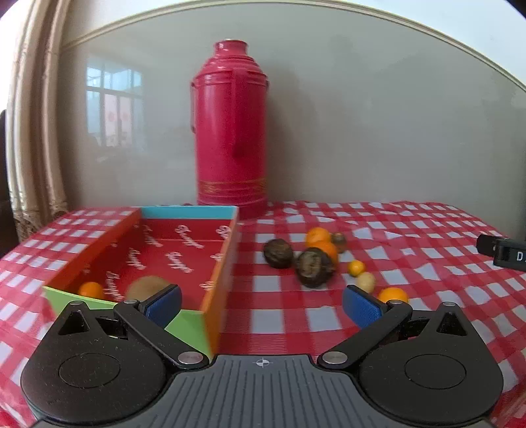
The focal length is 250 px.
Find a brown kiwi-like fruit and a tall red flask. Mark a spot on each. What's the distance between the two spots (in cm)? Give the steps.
Brown kiwi-like fruit: pixel (315, 268), depth ≈ 25.7 cm
Tall red flask: pixel (229, 88), depth ≈ 36.5 cm
Difference in the image plane ≈ 29.9 cm
Depth difference = 36.5 - 25.7 = 10.8 cm
Straight-line distance = √(difference in the image plane² + depth difference²) = √(29.9² + 10.8²) = 31.8 cm
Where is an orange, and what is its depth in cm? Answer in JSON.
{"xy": [393, 293], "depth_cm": 20.8}
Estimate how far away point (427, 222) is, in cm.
45.0
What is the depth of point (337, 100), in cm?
51.3
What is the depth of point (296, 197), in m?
0.59
